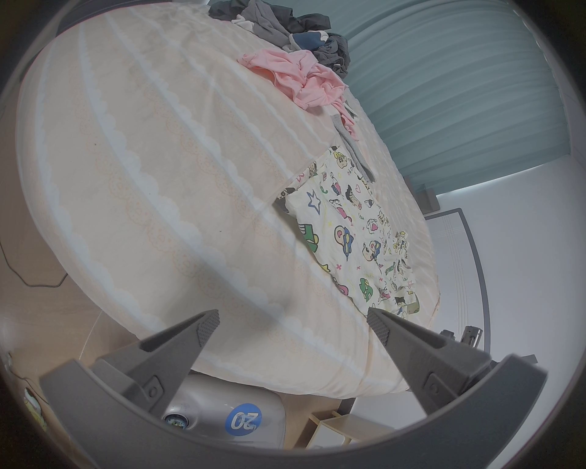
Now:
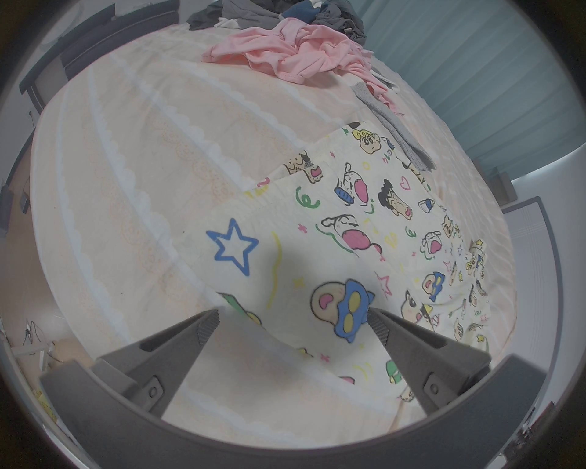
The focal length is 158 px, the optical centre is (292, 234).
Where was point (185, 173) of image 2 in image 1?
[256, 157]
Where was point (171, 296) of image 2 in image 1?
[260, 233]
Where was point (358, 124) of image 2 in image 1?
[336, 147]
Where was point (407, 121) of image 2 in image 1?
[361, 146]
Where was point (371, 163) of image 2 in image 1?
[342, 174]
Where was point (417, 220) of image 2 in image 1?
[364, 210]
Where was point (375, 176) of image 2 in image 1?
[344, 182]
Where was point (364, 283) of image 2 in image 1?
[349, 231]
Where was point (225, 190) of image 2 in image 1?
[280, 175]
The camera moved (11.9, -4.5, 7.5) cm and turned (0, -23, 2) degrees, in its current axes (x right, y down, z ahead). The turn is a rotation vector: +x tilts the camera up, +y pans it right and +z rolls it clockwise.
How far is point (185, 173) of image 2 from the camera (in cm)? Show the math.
In image 1: (256, 157)
Lens distortion: too large to triangulate
Estimated depth ≈ 11.5 cm
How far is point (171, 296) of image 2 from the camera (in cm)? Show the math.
In image 1: (260, 233)
Lens distortion: too large to triangulate
Estimated depth ≈ 9.2 cm
